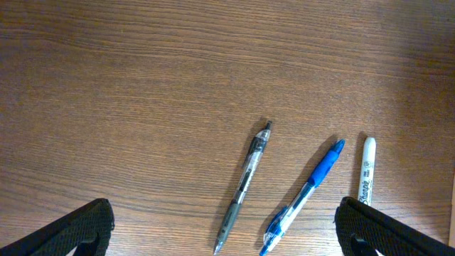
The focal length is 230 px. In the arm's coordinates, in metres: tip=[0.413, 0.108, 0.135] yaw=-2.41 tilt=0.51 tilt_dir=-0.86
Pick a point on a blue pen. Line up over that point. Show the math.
Blue pen: at (281, 221)
Spot straight below the gripper: (224, 169)
Gap right in the picture ≈ 0.059 m
Gap up in the picture ≈ -0.051 m
Picture right, in the arm's axes = (cos(yaw), sin(yaw)) = (cos(-2.41), sin(-2.41)) = (-0.744, -0.668)
Picture up, in the arm's axes = (-sin(yaw), cos(yaw)) = (0.668, -0.744)
Move = gap right × picture right + gap up × picture up = 0.059 × (-0.744, -0.668) + (-0.051) × (0.668, -0.744) = (-0.078, -0.001) m
New position = tip + move = (0.413, 0.108) + (-0.078, -0.001) = (0.335, 0.107) m
Length of the move = √((-0.078)² + (-0.001)²) = 0.078 m
Lined up already (within 0.02 m)? 0.078 ≥ 0.02, so no
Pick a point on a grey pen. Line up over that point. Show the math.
Grey pen: at (258, 144)
Spot straight below the gripper: (224, 169)
Gap right in the picture ≈ 0.034 m
Gap up in the picture ≈ 0.026 m
Picture right, in the arm's axes = (cos(yaw), sin(yaw)) = (cos(-2.41), sin(-2.41)) = (-0.744, -0.668)
Picture up, in the arm's axes = (-sin(yaw), cos(yaw)) = (0.668, -0.744)
Move = gap right × picture right + gap up × picture up = 0.034 × (-0.744, -0.668) + 0.026 × (0.668, -0.744) = (-0.008, -0.042) m
New position = tip + move = (0.413, 0.108) + (-0.008, -0.042) = (0.405, 0.066) m
Length of the move = √((-0.008)² + (-0.042)²) = 0.043 m
Lined up already (within 0.02 m)? 0.043 ≥ 0.02, so no
